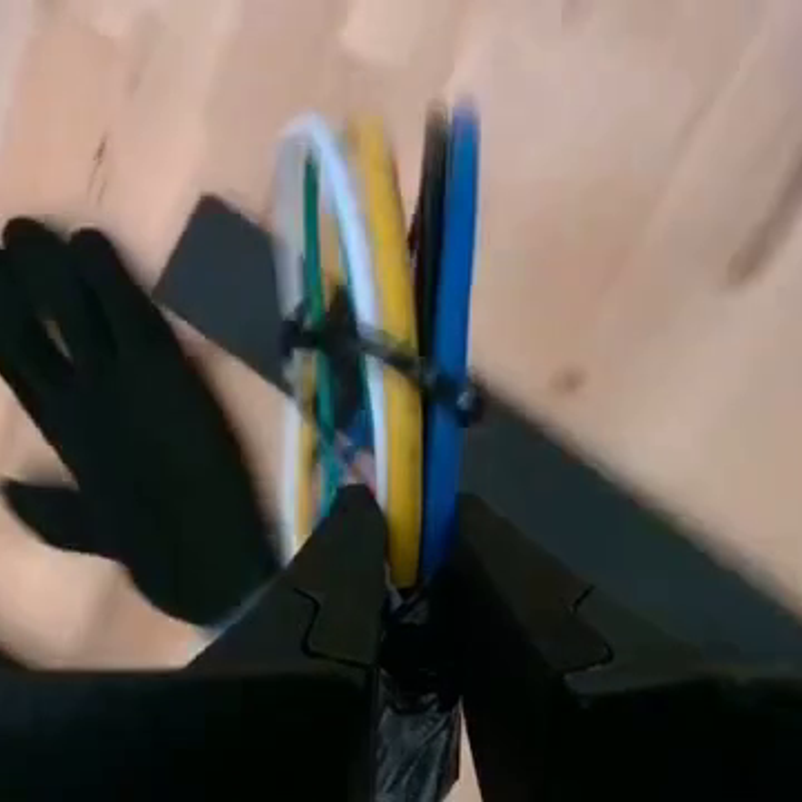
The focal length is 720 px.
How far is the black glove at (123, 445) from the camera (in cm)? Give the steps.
True size ≈ 19.6 cm
Opposite edges: (30, 220), (196, 622)
Size in pixels = √((196 - 30)² + (622 - 220)²) = 435 px
Distance = focal length · true size / size in pixels = 720 · 19.6 / 435 = 32.4 cm
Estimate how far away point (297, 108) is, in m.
0.29
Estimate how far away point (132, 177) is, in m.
0.31
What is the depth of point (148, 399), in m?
0.32
